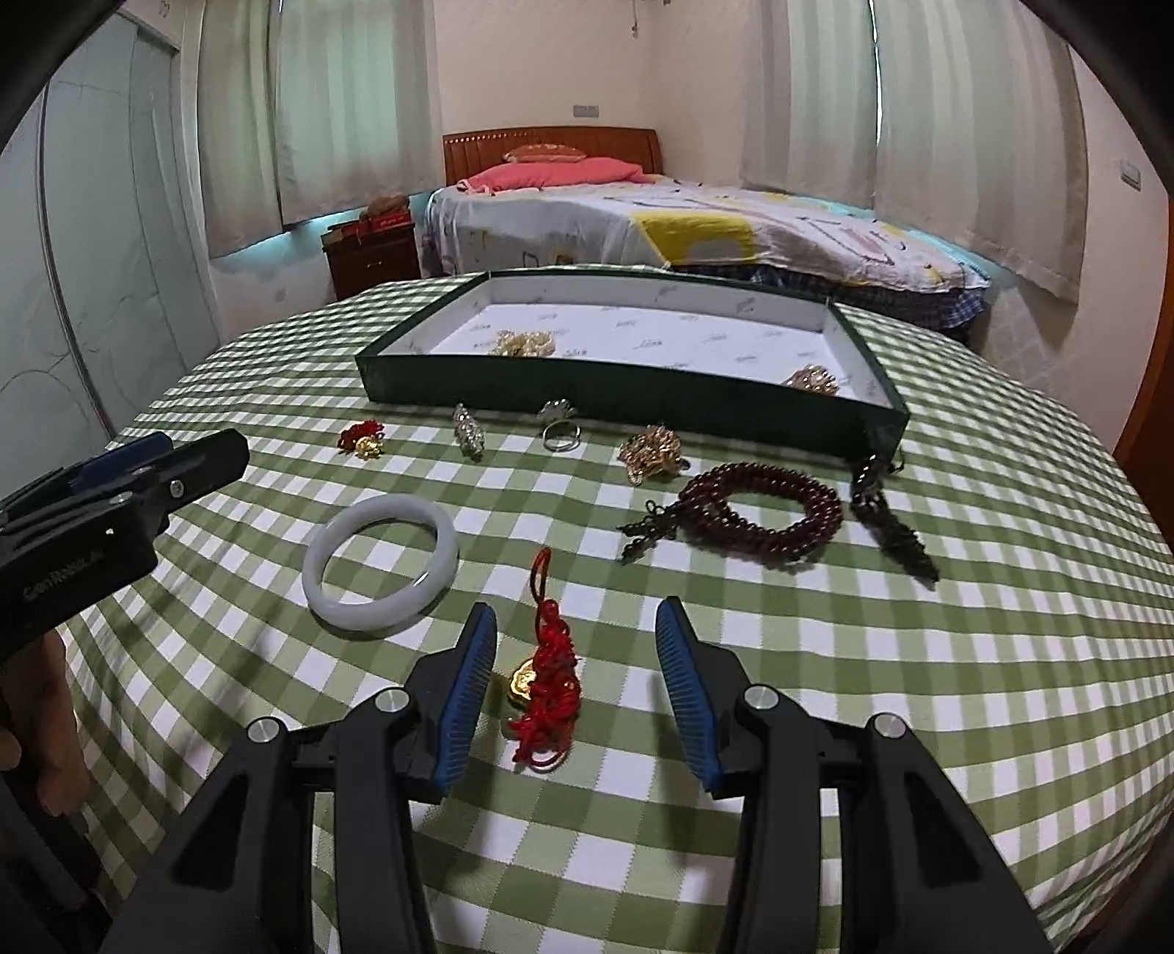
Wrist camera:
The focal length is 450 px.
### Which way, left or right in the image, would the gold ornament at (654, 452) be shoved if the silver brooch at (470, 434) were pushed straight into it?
right

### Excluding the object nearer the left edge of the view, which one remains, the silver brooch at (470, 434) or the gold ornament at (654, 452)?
the gold ornament

